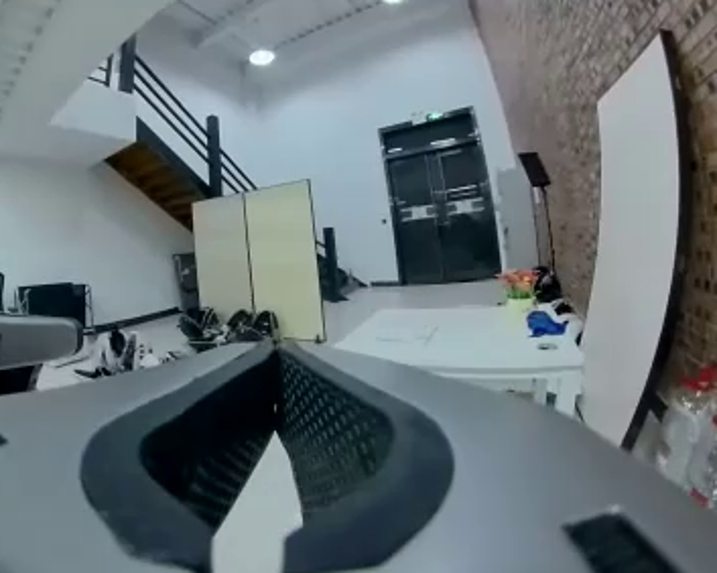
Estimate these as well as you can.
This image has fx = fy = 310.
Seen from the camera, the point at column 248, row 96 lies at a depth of 629.2 cm.
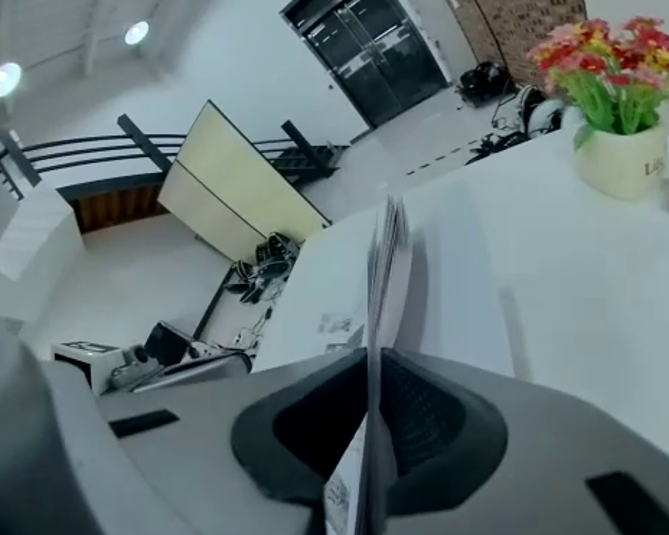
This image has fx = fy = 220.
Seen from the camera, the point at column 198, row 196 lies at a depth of 250.7 cm.
